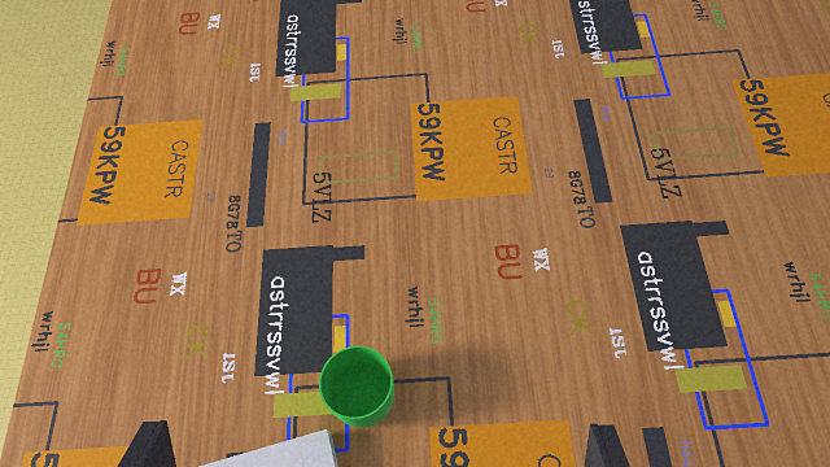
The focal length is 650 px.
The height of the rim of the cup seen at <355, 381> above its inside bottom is 34 millimetres.
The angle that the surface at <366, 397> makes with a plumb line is 90 degrees.
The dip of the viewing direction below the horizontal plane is 62 degrees.
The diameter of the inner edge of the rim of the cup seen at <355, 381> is 46 millimetres.
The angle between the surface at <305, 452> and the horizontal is 0 degrees.
